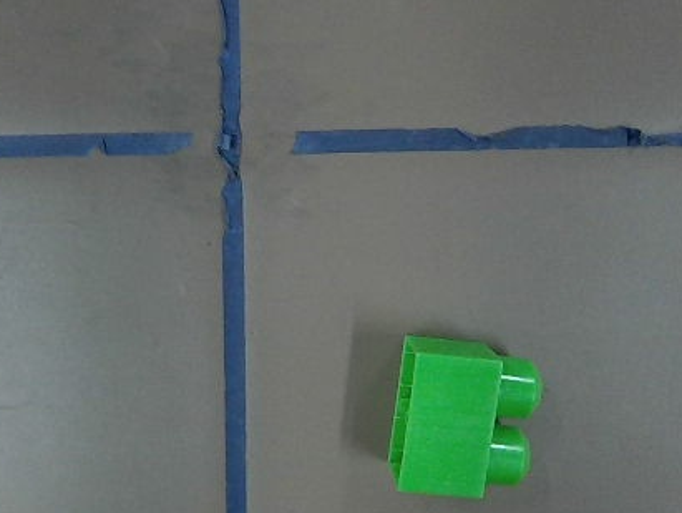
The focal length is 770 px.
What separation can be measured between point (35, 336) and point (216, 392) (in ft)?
0.293

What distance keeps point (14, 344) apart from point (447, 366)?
0.200 meters

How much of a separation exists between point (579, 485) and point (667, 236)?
12.3 centimetres

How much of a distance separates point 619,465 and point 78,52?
314 millimetres

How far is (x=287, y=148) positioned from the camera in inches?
13.63

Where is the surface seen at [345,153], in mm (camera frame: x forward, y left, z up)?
(348, -2, 46)

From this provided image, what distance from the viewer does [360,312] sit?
0.359 m

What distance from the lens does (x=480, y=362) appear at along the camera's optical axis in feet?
1.091

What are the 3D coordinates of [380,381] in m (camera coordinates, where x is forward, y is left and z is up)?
(0.364, -0.019, -0.059)

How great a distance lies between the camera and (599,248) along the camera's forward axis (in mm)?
361

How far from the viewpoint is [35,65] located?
1.098 feet

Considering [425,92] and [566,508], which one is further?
[566,508]

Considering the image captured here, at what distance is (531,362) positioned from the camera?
0.366 meters

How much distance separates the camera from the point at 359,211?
352mm

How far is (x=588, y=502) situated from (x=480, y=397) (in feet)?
0.307

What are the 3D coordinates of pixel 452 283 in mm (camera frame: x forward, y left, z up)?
(359, -50, -12)

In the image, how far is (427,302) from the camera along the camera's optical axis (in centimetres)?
36.0

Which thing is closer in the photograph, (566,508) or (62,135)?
(62,135)

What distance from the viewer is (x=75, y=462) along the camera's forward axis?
0.362m

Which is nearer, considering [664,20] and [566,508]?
[664,20]

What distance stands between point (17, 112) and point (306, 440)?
20.2 cm
